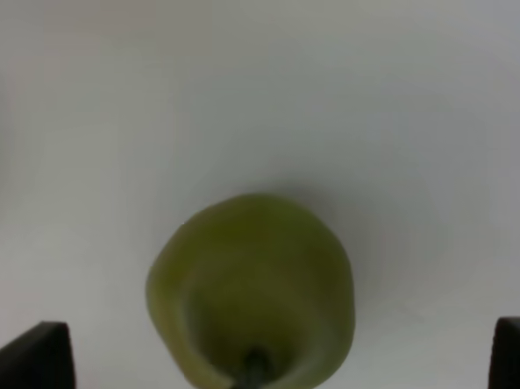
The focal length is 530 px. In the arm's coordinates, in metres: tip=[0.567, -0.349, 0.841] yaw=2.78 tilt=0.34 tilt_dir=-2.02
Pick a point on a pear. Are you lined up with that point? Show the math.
Pear: at (252, 301)
Where the gripper would land: (283, 332)
Gap right in the picture ≈ -0.008 m
Gap up in the picture ≈ 0.007 m
Picture right, in the arm's axes = (cos(yaw), sin(yaw)) = (cos(2.78), sin(2.78)) = (-0.935, 0.354)
Picture up, in the arm's axes = (-sin(yaw), cos(yaw)) = (-0.354, -0.935)
Move = gap right × picture right + gap up × picture up = -0.008 × (-0.935, 0.354) + 0.007 × (-0.354, -0.935) = (0.005, -0.009) m
Goal = tip + move = (0.567, -0.349) + (0.005, -0.009) = (0.572, -0.358) m
Distance to move = √(0.005² + (-0.009)²) = 0.010 m
Lined up (within 0.02 m)? 0.010 < 0.02, so yes
